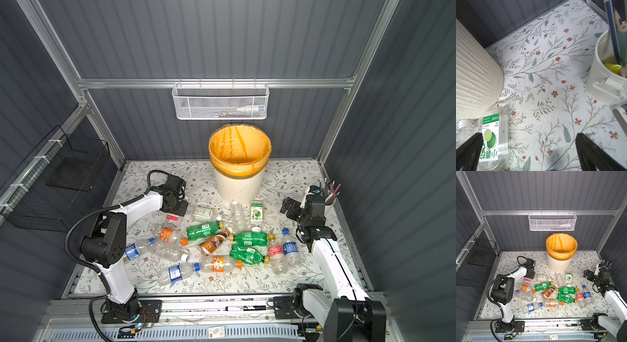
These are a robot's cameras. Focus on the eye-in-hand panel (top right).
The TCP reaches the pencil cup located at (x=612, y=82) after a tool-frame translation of eleven centimetres right, three centimetres up and five centimetres forward.
